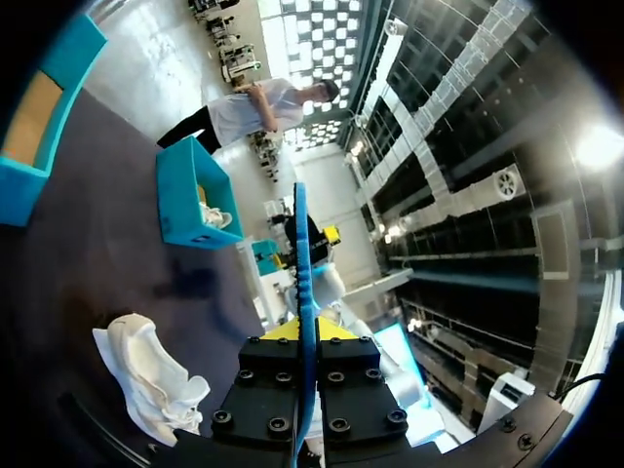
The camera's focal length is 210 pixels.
(1) Can you tell how far point column 357, row 198 is from the camera? I need it in feet. Just the number.
Solution: 23.4
(2) Point column 421, row 306 — depth? I need it in feet. Just the number.
Solution: 18.5
(3) Give me the depth of point column 354, row 87. I need it in feet. Just the number.
Solution: 18.4
(4) Give me the depth of point column 224, row 275. I need it in feet. Just the number.
Solution: 2.7
(5) Determine the distance from point column 224, row 275 to point column 357, row 106. I need it in feet. Just the number.
Solution: 23.9
(6) Depth of point column 409, row 244 from the viewer? I need it in feet. Just the number.
Solution: 19.5
(7) Tell me the distance from the viewpoint to point column 357, row 106. I need it in feet. Just the number.
Solution: 19.6
(8) Need depth of point column 378, row 177 from the camera. I need it in feet. Just the number.
Solution: 19.6
